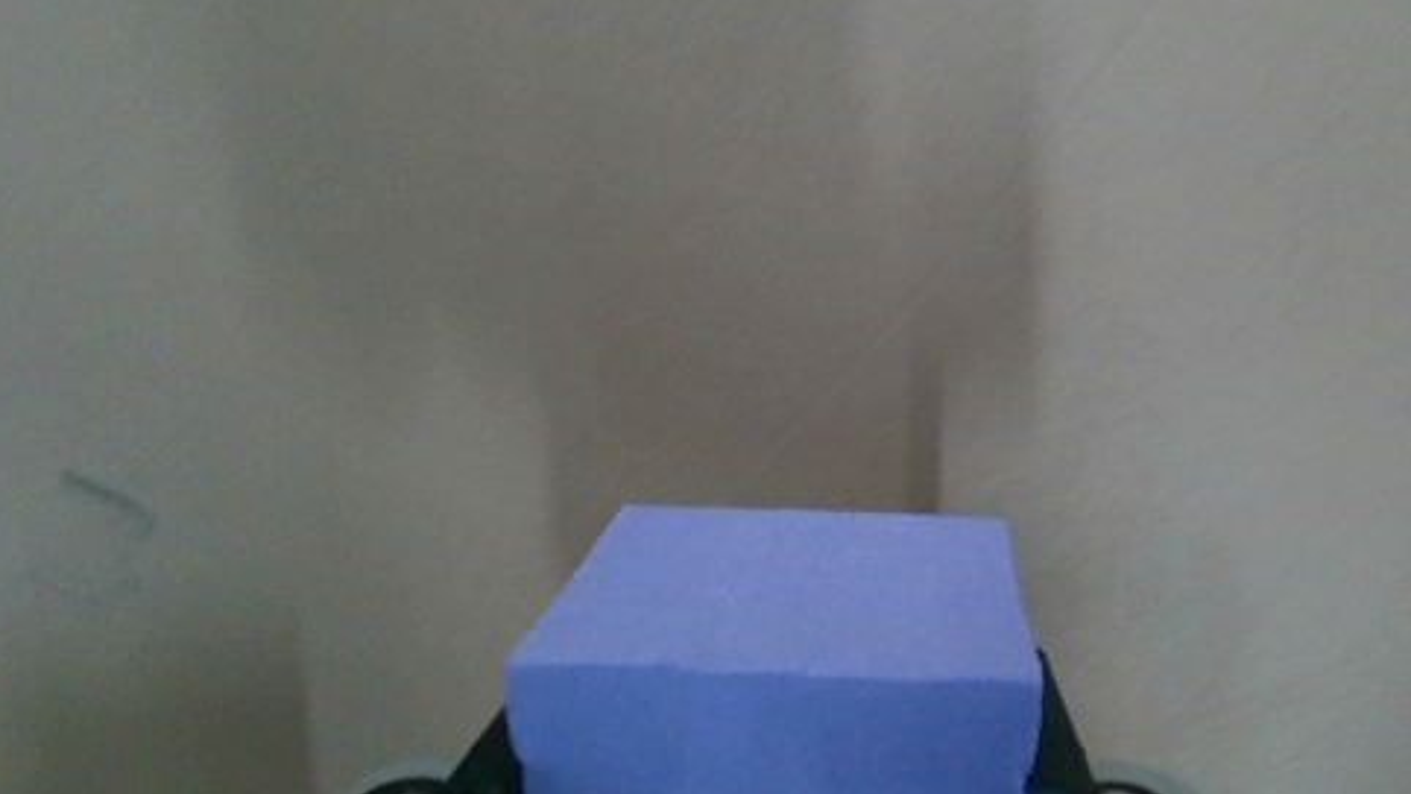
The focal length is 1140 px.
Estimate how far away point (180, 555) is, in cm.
22.0
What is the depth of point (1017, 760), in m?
0.122
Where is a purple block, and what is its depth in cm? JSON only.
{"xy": [774, 710], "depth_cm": 12.1}
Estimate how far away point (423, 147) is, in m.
0.209
